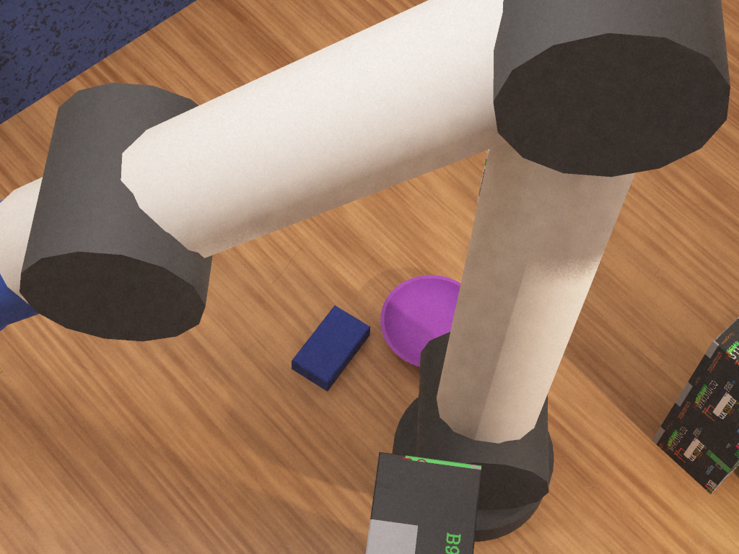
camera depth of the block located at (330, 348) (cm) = 99.1
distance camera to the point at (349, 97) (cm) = 53.9
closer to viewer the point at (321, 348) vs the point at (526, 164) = point at (526, 164)
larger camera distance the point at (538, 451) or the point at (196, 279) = point at (538, 451)
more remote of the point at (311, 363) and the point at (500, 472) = point at (311, 363)
